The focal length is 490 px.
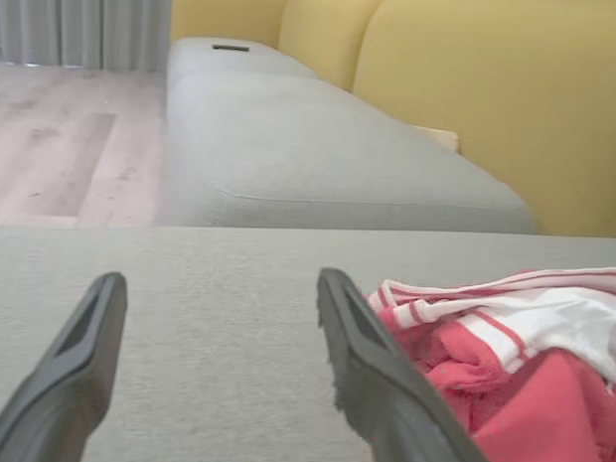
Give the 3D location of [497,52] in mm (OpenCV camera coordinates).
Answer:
(368, -355, 1043)

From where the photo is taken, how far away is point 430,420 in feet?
0.23

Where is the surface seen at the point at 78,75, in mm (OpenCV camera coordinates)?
(-1549, -1072, 3100)

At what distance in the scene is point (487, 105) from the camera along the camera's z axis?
3.453 ft

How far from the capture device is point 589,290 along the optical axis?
27.3 cm

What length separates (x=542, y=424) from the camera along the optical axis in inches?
8.35

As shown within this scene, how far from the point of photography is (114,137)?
1954 millimetres

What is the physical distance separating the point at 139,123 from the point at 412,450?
2330mm

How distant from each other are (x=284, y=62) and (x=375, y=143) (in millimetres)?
1265

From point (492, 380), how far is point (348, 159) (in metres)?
0.61

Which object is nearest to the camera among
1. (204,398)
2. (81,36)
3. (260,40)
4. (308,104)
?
(204,398)

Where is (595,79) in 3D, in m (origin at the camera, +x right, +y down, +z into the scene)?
(0.430, -0.229, 0.817)

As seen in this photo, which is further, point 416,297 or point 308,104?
point 308,104

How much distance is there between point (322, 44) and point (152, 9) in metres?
2.02

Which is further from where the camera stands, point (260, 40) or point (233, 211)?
point (260, 40)

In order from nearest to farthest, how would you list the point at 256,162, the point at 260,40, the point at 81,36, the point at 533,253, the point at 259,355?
the point at 259,355 → the point at 533,253 → the point at 256,162 → the point at 260,40 → the point at 81,36

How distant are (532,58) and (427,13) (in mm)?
469

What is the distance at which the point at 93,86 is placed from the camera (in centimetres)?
280.1

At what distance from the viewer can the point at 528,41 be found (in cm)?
96.4

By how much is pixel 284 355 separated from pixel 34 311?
17.3cm

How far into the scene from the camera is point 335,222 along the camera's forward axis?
71.8cm

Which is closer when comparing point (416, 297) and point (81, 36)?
point (416, 297)

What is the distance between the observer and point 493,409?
0.24 meters
